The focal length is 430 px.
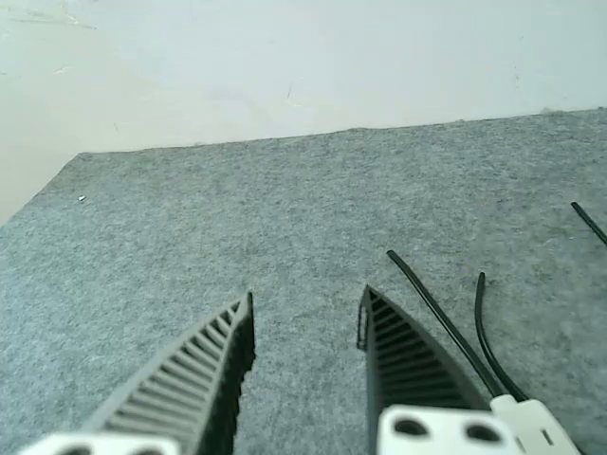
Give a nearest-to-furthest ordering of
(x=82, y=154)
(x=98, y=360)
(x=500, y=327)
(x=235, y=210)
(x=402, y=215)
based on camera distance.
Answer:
(x=500, y=327) < (x=98, y=360) < (x=402, y=215) < (x=235, y=210) < (x=82, y=154)

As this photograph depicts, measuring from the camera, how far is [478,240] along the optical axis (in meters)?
0.306

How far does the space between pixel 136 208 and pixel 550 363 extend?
37.2cm

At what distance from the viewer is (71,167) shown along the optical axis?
0.531m

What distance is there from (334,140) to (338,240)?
0.158 m

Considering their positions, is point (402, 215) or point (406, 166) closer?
point (402, 215)

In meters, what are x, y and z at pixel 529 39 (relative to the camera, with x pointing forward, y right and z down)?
(0.380, 0.203, -0.167)

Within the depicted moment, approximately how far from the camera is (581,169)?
342 millimetres

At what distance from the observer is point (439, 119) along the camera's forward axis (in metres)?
0.442

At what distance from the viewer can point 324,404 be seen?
23.5cm

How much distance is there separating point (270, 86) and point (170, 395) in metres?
0.414

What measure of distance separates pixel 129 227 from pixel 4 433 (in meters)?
0.194

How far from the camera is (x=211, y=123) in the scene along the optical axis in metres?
0.501

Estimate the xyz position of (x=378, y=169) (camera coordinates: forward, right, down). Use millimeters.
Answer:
(398, 73, -54)

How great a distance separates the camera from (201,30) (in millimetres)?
432

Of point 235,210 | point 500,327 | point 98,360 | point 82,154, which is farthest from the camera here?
point 82,154

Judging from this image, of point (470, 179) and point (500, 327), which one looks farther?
point (470, 179)

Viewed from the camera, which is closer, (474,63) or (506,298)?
(506,298)

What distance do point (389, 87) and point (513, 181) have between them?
0.516 feet

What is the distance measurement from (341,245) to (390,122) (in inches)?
7.40

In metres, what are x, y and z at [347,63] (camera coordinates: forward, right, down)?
(0.424, 0.046, -0.163)

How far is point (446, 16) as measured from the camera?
1.252 ft

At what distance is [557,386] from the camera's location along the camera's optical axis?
21.9 cm
